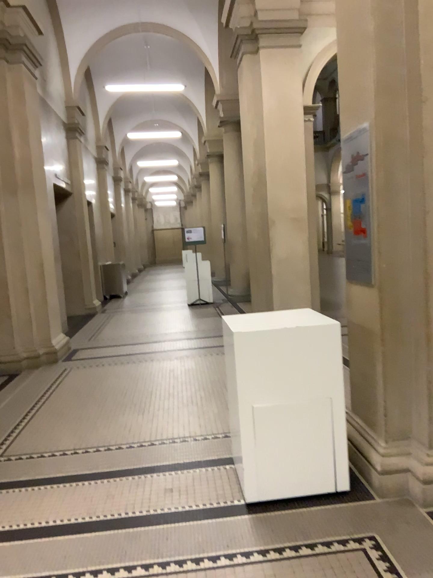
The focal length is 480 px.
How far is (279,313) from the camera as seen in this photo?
2896mm

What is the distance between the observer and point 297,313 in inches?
113

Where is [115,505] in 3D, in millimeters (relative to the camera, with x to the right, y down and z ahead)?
(-595, 1268, 2807)

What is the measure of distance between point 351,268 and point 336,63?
1329 millimetres

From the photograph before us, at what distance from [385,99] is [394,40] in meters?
0.29

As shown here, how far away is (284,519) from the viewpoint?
2564mm

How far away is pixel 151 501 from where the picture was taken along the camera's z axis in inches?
111

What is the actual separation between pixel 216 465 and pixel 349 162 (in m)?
2.10

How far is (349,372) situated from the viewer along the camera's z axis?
312cm

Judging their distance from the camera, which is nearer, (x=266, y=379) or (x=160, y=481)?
(x=266, y=379)

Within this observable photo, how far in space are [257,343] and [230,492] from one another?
0.95m

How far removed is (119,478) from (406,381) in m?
1.88

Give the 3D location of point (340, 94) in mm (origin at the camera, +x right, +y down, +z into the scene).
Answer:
(768, -1199, 3014)

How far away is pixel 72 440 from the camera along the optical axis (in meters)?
3.79

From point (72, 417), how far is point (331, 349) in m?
2.62

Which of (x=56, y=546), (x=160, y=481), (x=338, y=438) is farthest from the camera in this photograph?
(x=160, y=481)

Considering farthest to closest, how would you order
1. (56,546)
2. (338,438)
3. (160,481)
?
(160,481), (338,438), (56,546)

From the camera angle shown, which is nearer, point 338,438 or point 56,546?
point 56,546

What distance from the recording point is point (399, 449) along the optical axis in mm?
2779

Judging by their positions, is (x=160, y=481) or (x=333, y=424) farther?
(x=160, y=481)

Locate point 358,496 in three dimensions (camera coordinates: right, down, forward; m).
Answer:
(0.80, 1.19, 2.74)

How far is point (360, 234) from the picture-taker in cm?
287

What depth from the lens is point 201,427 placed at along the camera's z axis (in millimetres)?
3898
